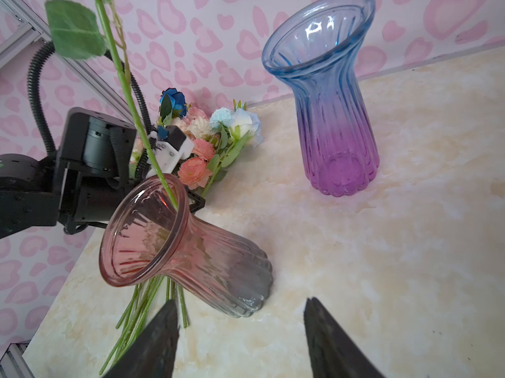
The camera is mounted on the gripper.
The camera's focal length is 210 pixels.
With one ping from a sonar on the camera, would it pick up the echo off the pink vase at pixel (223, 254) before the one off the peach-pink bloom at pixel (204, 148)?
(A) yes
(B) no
A
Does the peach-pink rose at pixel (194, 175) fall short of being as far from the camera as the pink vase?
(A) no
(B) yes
A
